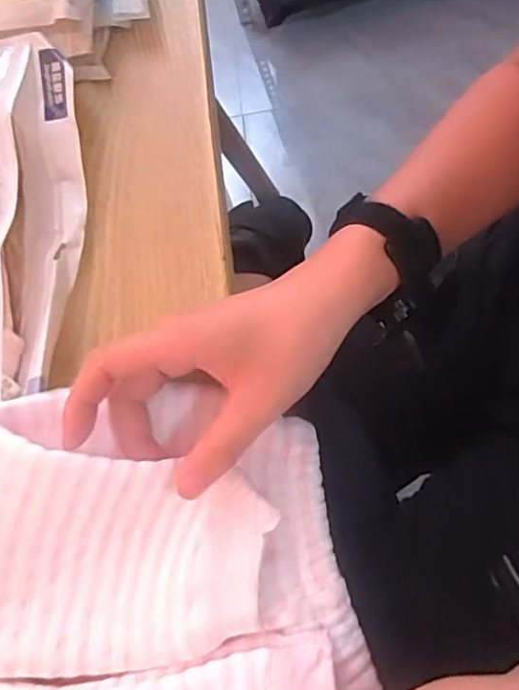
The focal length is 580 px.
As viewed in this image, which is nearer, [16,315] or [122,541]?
[122,541]

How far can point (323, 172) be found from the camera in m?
1.18

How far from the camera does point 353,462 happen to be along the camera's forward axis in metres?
0.51

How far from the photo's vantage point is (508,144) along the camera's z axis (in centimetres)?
33.1

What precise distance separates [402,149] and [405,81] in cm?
15.8

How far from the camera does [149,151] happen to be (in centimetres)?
40.2

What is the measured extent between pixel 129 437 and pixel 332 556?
124 millimetres

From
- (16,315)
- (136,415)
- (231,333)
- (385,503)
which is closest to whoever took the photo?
(231,333)

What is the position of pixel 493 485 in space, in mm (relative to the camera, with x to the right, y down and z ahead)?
(193, 111, 460)

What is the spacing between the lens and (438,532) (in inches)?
18.27

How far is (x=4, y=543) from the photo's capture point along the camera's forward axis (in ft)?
1.02

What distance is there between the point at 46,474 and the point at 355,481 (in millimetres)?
276

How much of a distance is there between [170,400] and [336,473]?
0.22m

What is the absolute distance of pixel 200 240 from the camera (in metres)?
0.38

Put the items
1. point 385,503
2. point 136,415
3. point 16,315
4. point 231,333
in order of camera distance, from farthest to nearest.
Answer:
1. point 385,503
2. point 16,315
3. point 136,415
4. point 231,333

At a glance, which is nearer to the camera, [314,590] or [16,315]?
[314,590]

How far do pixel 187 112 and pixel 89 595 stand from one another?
0.972ft

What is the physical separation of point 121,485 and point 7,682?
0.347 feet

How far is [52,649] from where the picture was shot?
324 millimetres

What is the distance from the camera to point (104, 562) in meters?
0.33

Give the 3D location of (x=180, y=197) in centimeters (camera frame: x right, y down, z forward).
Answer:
(-4.8, -10.0, 39.0)

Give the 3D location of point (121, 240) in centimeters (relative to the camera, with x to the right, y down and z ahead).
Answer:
(-8.5, -7.2, 39.4)

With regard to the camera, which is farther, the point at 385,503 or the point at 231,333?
the point at 385,503
